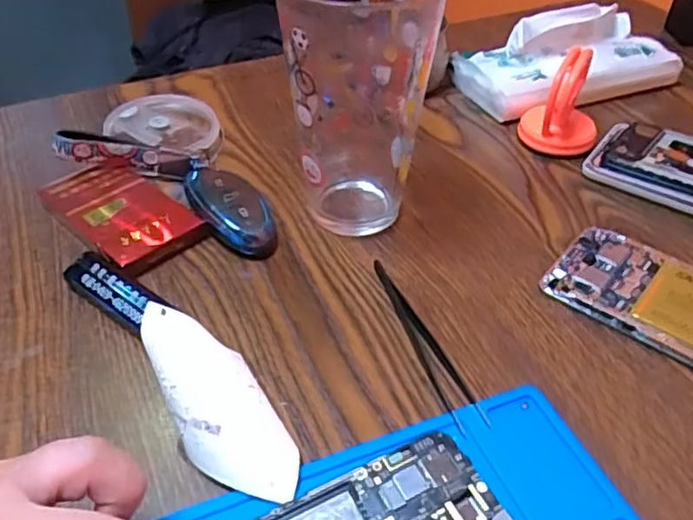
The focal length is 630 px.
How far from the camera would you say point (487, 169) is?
0.445 m

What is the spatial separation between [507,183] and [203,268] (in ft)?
0.699

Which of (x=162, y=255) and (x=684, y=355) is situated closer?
(x=684, y=355)

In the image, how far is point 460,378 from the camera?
30.7 centimetres

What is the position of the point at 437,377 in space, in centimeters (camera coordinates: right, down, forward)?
(4.5, 5.8, 31.0)

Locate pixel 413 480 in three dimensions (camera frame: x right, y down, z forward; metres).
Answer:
(0.027, 0.089, 0.256)

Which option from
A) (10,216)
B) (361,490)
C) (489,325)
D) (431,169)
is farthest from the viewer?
(431,169)

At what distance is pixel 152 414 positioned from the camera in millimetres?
291

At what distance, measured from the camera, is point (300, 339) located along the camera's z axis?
327 millimetres

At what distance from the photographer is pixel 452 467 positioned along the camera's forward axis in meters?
0.260

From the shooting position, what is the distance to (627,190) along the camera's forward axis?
422mm

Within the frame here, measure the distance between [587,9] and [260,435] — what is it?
417mm

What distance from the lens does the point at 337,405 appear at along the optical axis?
0.296 m

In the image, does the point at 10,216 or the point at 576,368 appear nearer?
the point at 576,368

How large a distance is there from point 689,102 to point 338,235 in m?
0.339

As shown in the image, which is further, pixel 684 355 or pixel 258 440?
pixel 684 355

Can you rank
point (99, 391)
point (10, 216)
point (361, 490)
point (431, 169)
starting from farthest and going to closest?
point (431, 169), point (10, 216), point (99, 391), point (361, 490)

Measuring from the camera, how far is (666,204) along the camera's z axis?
0.409 m

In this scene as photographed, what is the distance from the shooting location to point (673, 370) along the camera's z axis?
1.030 ft

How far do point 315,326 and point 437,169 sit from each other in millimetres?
171

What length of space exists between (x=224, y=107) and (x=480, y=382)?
30.5 cm

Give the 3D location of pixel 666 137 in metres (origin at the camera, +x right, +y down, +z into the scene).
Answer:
(0.227, -0.087, 0.452)

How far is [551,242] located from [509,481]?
0.172 meters
